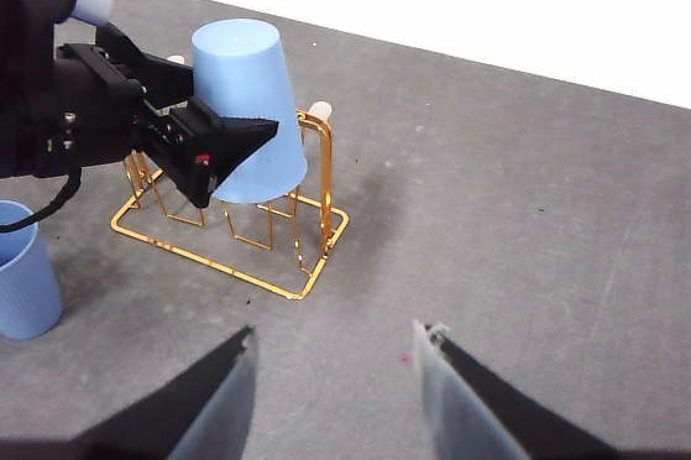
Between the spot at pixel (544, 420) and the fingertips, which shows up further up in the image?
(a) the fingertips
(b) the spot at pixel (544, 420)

(a)

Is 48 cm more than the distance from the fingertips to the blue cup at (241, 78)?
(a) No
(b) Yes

(b)

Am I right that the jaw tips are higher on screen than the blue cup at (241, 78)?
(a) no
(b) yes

(a)

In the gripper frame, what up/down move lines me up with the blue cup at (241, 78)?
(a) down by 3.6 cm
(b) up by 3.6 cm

(b)

